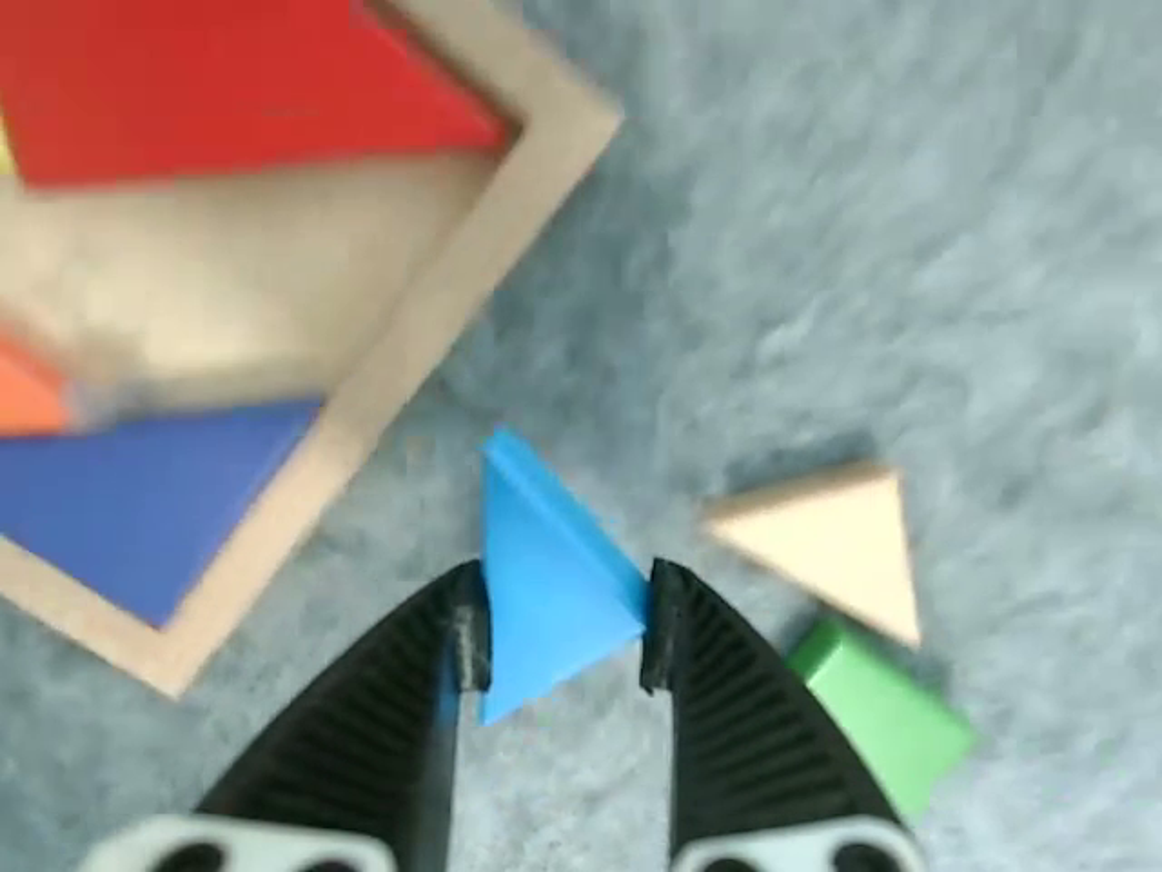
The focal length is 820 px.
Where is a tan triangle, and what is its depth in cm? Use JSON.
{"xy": [828, 545], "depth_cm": 14.0}
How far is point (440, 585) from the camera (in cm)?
11.2
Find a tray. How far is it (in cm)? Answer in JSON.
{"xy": [452, 307], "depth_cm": 12.6}
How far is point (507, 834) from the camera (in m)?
0.16
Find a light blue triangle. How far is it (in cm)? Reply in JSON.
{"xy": [543, 564], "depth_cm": 11.3}
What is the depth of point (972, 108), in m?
0.13
